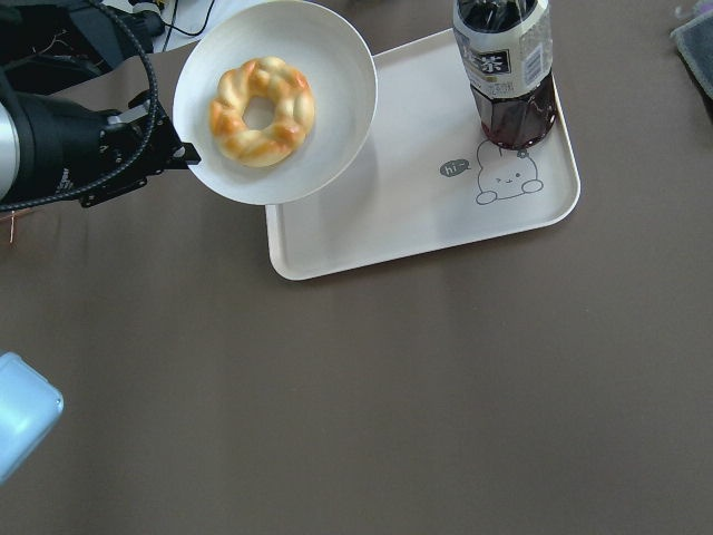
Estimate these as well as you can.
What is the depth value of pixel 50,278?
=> approx. 26.4in
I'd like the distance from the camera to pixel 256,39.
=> approx. 19.0in
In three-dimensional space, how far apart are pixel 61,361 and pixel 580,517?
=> approx. 23.4in
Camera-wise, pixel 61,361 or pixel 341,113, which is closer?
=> pixel 341,113
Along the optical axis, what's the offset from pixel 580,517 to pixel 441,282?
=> approx. 3.0in
